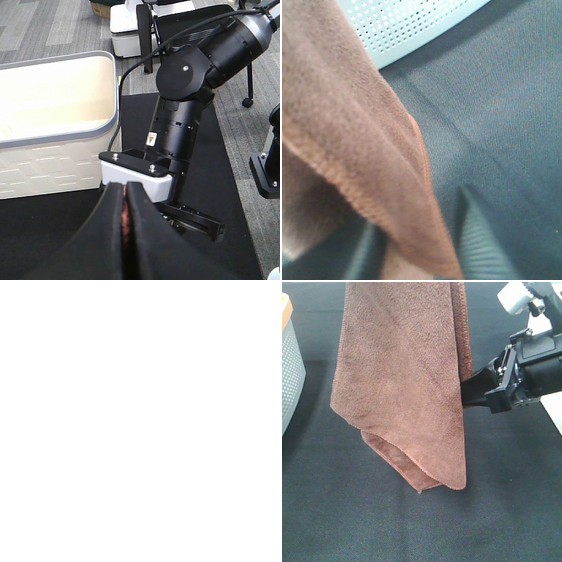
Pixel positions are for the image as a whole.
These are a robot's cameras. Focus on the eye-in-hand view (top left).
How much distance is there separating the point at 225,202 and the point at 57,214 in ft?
1.17

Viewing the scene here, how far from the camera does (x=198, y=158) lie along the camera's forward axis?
0.69m

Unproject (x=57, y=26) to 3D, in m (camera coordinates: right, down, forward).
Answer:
(-0.809, -1.113, 2.752)

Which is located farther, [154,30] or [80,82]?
[154,30]

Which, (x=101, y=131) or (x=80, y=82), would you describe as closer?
(x=101, y=131)

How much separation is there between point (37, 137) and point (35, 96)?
0.897 ft

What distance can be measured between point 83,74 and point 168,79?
15.16 inches

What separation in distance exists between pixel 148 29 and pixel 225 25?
1151mm

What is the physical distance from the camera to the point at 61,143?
527mm

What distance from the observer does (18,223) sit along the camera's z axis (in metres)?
0.63

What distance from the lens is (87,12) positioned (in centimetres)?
285.8

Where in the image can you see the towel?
[124,219]

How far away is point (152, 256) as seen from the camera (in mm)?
69

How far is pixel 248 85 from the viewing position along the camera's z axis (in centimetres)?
174.4

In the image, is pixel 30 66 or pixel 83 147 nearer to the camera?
pixel 83 147

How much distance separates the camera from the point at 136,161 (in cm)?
33.8

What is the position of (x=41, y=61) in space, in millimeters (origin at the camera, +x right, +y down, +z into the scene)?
(-236, -189, 672)

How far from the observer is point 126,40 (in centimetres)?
211.9
